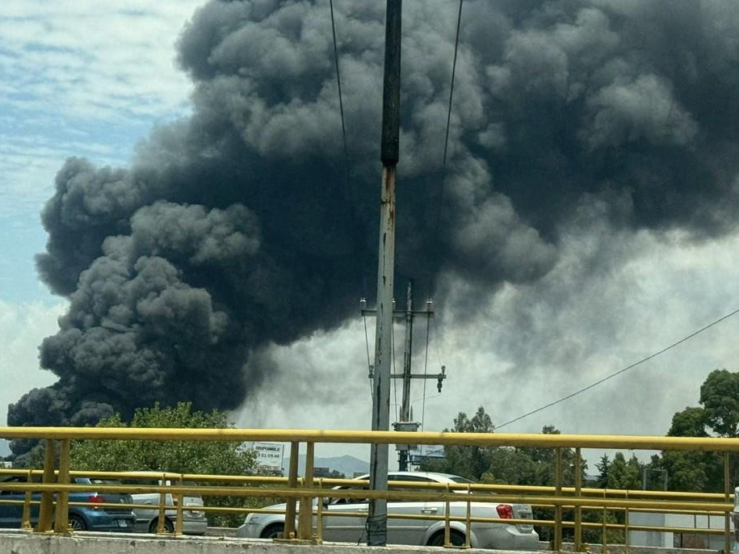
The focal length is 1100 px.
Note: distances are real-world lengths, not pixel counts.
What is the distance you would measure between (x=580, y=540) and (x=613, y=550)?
241 inches

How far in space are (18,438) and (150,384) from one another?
5601 cm

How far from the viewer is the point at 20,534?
877cm

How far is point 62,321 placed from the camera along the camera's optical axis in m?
64.9

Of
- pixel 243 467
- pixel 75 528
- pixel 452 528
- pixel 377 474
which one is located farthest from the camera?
pixel 243 467

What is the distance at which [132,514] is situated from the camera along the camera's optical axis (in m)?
19.8

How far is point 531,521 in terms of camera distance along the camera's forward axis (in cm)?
825

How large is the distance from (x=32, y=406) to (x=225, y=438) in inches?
2381

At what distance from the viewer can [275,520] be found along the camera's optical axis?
14.5 meters

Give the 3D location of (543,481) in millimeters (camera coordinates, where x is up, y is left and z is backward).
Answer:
(-12293, -10473, -65899)

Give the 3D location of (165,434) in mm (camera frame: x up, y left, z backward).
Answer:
(-1190, 1547, -8422)

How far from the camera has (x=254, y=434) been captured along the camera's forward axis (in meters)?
8.37

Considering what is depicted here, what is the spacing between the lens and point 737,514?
15.2 feet

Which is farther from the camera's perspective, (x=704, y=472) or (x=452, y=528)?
(x=704, y=472)

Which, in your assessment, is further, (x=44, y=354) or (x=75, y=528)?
(x=44, y=354)

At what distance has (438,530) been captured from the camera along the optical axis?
13148 millimetres

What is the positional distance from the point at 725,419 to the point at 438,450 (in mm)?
28753

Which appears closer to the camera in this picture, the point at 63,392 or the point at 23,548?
the point at 23,548

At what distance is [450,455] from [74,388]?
2256 cm

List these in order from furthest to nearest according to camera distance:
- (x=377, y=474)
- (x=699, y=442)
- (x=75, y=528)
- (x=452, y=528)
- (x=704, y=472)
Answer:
(x=704, y=472)
(x=75, y=528)
(x=452, y=528)
(x=377, y=474)
(x=699, y=442)

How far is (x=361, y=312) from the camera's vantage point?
41601 mm

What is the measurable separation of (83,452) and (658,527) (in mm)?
50782

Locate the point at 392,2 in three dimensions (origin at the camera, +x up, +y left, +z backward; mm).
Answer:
(2955, -253, -11892)
